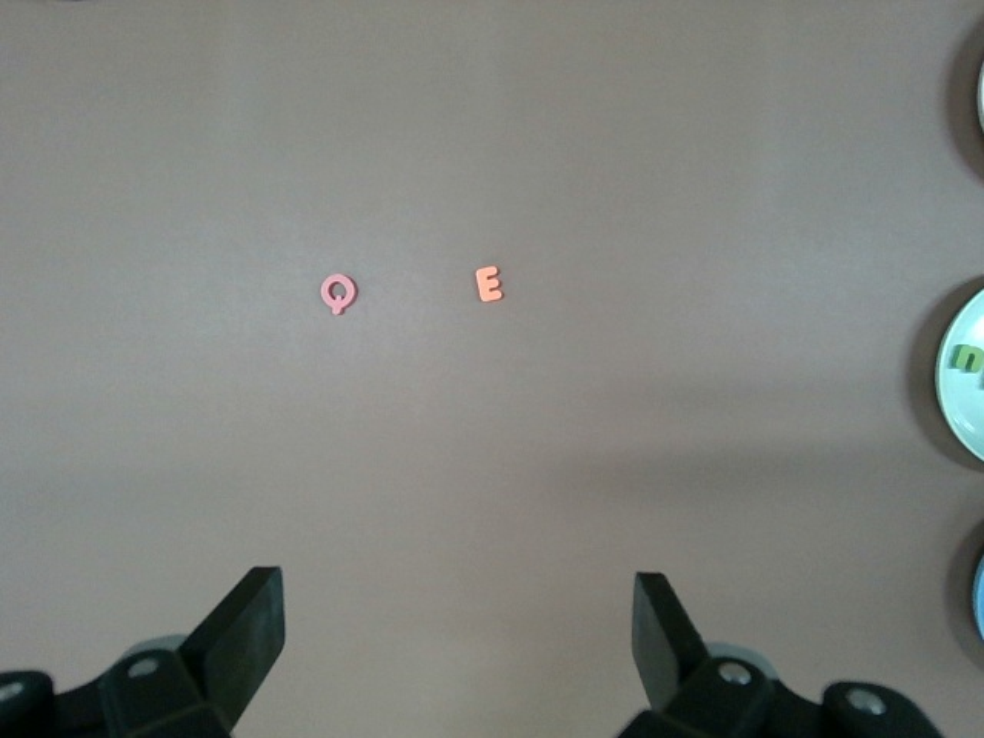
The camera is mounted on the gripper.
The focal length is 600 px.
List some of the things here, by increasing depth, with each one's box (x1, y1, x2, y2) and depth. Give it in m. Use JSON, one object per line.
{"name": "orange letter E", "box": [475, 266, 503, 303], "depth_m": 0.576}
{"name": "pink letter Q", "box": [321, 274, 357, 315], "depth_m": 0.580}

